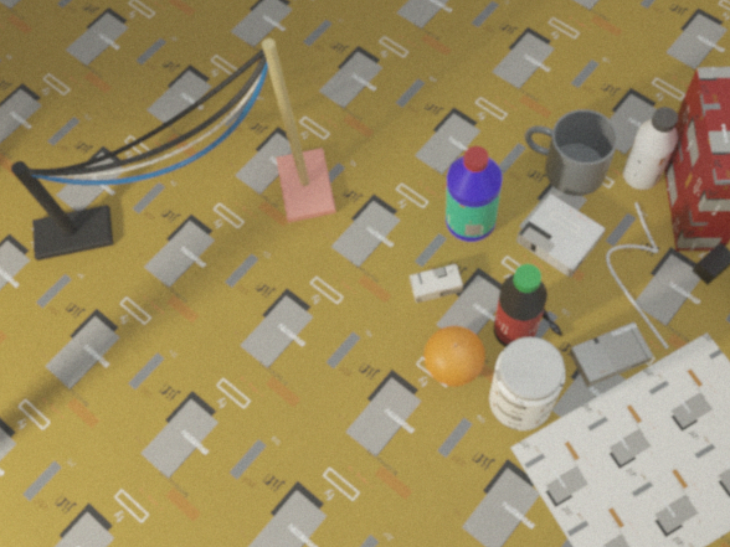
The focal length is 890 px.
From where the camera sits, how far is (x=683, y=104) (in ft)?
3.72

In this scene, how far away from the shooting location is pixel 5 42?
140.5 cm

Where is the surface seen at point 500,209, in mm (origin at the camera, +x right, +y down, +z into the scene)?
(188, -89, 1226)

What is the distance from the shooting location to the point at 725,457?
1069 mm

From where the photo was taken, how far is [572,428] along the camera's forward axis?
43.16 inches

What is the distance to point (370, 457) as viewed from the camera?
1.10 metres

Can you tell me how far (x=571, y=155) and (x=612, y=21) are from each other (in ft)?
0.82

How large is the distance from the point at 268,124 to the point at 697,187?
0.60 m

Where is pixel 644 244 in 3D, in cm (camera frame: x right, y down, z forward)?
(37.7, -3.9, 118.9)

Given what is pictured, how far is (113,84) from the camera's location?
1357 mm

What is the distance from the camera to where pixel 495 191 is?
1106mm

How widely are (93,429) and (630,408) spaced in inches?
26.71

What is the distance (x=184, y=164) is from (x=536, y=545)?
2.105 ft

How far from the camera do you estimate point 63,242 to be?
1.24 metres

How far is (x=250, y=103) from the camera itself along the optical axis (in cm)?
105.6

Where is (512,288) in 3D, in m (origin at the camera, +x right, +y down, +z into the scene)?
(0.169, 0.017, 1.018)

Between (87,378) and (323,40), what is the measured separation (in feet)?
2.01
